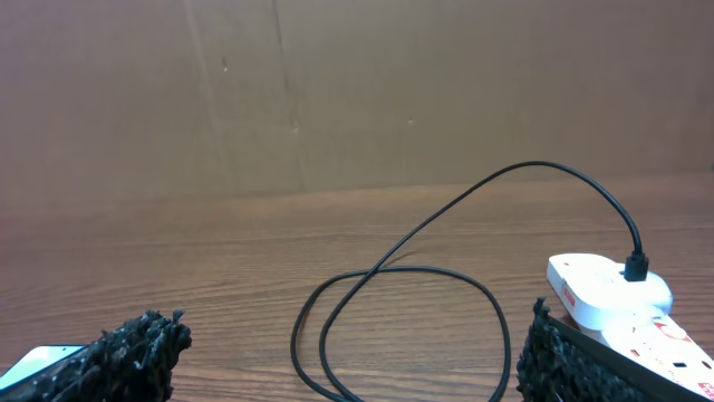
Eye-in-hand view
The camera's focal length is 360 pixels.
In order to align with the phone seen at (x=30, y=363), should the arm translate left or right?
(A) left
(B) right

A

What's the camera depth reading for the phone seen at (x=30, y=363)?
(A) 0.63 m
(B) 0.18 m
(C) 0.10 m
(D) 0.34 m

D

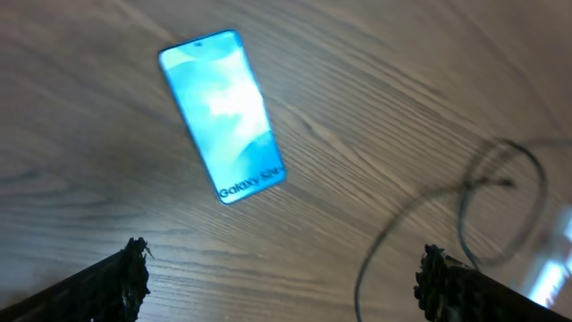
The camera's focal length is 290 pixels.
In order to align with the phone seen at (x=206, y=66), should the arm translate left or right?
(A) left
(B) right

A

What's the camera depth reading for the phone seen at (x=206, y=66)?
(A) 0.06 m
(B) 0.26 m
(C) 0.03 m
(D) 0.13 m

B

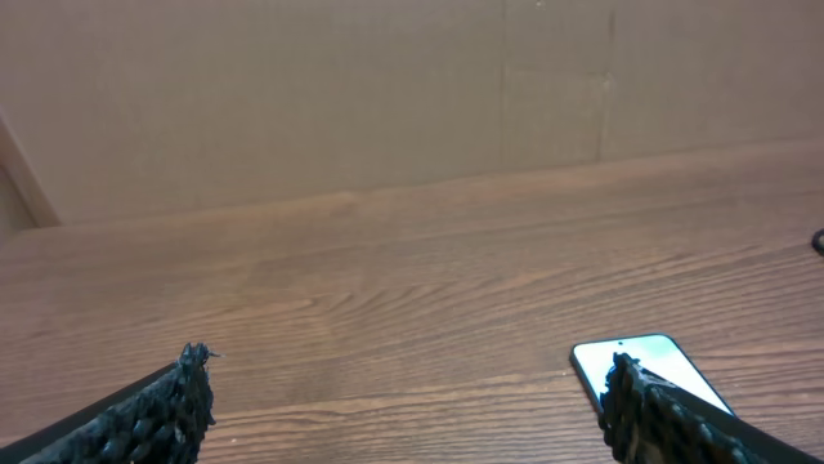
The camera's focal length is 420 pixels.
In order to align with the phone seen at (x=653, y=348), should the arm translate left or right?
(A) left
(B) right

B

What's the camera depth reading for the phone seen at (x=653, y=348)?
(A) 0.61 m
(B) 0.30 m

B

